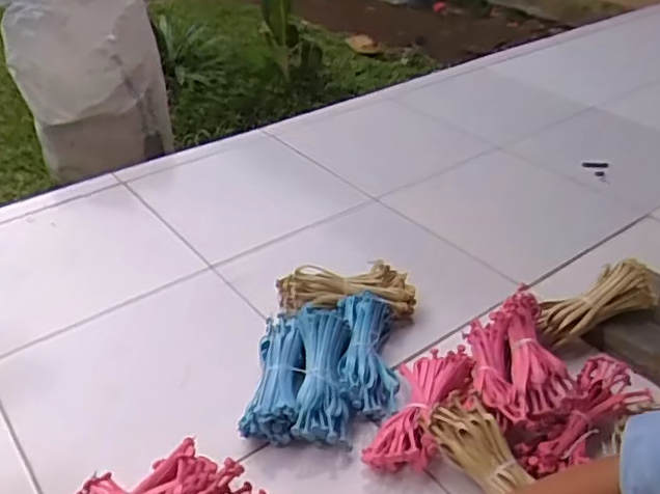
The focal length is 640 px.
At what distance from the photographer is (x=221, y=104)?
2.07 metres

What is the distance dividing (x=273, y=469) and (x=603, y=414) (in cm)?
42.9

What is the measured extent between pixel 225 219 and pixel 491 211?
2.148 feet

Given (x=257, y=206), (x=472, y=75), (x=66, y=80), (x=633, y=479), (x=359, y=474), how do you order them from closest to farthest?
(x=633, y=479) < (x=359, y=474) < (x=66, y=80) < (x=257, y=206) < (x=472, y=75)

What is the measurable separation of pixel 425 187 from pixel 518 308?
485 millimetres

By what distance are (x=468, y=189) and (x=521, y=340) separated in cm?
52.6

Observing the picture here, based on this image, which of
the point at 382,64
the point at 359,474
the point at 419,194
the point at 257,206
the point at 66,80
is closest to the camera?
the point at 359,474

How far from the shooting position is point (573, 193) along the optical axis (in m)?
1.38

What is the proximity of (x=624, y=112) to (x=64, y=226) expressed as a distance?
4.052 feet

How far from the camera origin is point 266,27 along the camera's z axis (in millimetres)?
2277

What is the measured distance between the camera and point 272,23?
224.1cm

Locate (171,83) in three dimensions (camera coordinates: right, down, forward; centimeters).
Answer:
(-50.2, -51.9, 204.6)

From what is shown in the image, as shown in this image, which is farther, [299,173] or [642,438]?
[299,173]

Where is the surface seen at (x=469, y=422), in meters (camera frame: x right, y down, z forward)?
(0.166, 0.209, 0.765)

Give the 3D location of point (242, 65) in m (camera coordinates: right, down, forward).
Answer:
(-0.301, -0.622, 2.215)

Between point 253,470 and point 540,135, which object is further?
point 540,135

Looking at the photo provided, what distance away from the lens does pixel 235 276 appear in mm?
1144

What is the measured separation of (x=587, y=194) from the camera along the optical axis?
4.543 ft

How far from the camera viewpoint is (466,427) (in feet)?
2.50

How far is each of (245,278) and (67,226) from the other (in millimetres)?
394

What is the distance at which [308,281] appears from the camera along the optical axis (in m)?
1.02

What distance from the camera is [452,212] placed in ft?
4.33

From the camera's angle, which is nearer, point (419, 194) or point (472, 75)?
point (419, 194)
